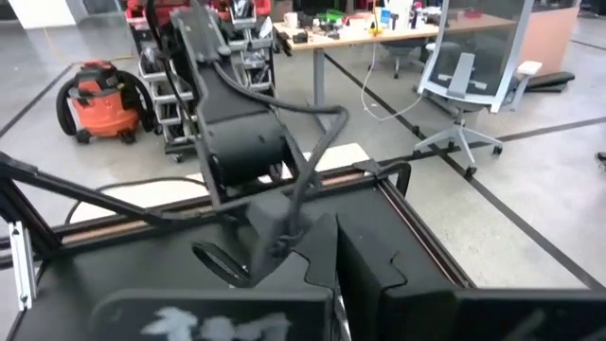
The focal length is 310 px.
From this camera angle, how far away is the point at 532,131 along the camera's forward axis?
2457mm

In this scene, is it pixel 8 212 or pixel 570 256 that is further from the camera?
pixel 570 256

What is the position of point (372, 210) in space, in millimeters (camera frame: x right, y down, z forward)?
(153, 86, 684)

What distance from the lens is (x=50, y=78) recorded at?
3.51m

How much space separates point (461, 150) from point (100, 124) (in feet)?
8.77

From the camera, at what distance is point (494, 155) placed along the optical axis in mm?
2208

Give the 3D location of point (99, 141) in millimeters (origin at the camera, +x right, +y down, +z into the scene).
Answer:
(-1637, -244, 2443)

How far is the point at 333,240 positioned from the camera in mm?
81

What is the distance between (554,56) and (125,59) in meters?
4.83

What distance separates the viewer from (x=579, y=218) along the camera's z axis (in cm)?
173.4

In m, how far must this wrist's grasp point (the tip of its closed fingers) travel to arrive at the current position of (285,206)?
0.10

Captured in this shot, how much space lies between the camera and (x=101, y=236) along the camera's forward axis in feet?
2.06

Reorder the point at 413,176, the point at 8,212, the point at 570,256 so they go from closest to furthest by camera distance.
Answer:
the point at 8,212 < the point at 570,256 < the point at 413,176

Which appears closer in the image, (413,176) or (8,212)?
(8,212)

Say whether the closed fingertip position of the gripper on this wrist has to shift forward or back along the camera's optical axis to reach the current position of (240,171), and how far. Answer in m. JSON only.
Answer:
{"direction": "forward", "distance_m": 0.134}

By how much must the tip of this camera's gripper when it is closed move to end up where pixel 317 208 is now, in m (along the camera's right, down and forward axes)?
(0.021, 0.065, 0.585)

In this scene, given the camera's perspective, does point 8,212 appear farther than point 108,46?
No

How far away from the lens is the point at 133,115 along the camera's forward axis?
7.956 feet

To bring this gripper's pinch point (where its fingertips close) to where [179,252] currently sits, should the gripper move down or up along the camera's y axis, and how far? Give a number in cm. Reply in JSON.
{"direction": "down", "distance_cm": 14.2}

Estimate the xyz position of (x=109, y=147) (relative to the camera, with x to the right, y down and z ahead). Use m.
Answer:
(-1.509, -0.192, 2.365)

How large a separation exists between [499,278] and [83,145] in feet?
9.58

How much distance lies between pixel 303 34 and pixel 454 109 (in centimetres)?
143.8

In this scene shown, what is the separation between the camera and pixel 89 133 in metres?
2.40

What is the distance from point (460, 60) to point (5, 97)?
13.890 feet

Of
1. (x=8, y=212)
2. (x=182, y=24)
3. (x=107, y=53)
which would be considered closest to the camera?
(x=182, y=24)

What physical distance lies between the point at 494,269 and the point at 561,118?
194.1cm

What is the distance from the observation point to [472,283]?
520 mm
